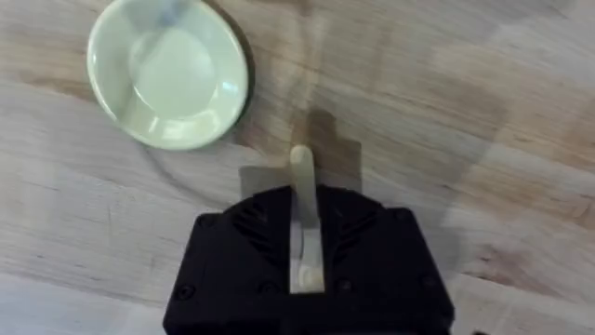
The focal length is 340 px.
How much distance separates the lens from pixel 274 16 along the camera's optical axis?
0.552 ft

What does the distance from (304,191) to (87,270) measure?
0.159 metres

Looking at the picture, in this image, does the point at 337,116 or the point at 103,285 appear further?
the point at 103,285

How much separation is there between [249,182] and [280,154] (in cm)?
2.6

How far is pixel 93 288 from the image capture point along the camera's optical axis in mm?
236

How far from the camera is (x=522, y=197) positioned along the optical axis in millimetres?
209

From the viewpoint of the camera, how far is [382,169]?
0.201m

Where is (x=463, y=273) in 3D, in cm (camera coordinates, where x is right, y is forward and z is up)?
(11.0, 23.2, -7.6)

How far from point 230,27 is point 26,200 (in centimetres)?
16.8

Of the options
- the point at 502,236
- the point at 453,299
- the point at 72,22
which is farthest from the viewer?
the point at 453,299

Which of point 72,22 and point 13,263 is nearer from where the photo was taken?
point 72,22

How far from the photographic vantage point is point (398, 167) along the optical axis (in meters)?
0.201

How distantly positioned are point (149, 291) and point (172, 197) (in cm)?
8.0

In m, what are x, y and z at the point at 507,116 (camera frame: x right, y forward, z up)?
(0.114, 0.189, 0.025)

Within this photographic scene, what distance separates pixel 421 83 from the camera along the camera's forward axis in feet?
0.595

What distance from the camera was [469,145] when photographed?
0.642ft

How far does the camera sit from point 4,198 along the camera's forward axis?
20.8 centimetres

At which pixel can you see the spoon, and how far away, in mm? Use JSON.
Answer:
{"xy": [304, 209], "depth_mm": 215}
